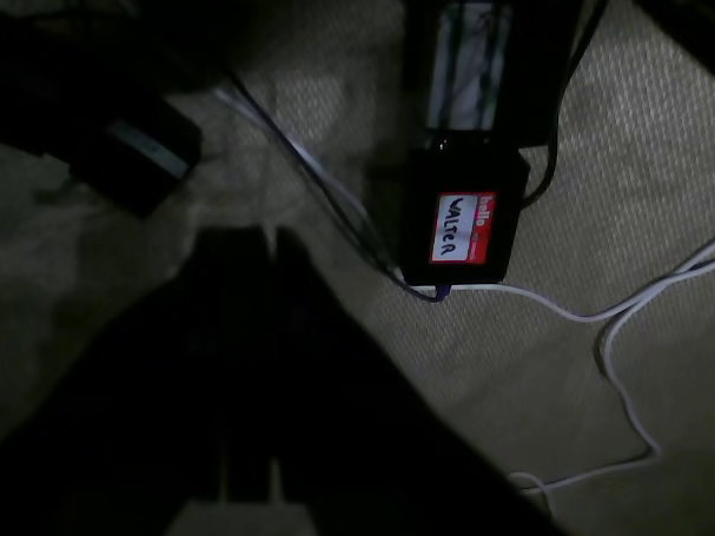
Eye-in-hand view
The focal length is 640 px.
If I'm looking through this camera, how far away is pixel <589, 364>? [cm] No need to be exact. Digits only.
75
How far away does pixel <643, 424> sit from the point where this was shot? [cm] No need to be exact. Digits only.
81
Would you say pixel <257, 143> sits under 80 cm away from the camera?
yes
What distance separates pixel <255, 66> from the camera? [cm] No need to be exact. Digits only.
53
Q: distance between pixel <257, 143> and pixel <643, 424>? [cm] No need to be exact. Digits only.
56
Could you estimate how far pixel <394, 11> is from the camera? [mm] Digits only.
518
